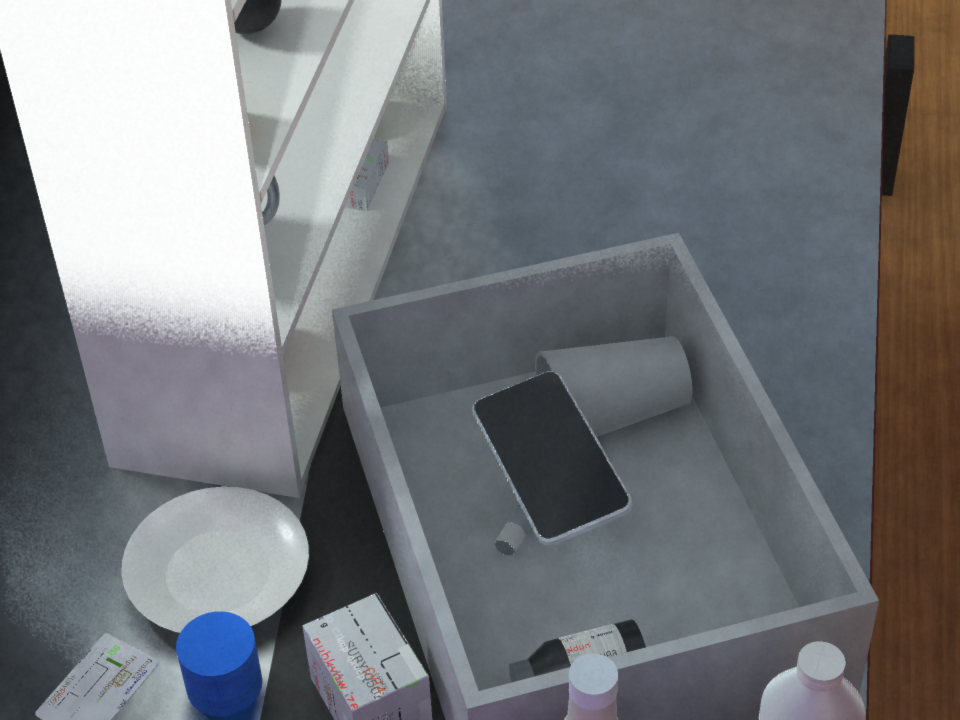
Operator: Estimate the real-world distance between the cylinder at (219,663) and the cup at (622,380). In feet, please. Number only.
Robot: 1.3
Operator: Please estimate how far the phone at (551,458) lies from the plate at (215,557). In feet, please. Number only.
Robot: 0.9
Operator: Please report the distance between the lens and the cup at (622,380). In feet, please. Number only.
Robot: 5.0
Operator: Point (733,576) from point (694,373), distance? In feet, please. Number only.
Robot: 0.6
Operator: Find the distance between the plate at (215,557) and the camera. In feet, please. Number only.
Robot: 5.0
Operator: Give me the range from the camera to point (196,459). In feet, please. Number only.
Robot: 5.1
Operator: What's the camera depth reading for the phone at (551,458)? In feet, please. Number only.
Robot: 4.8
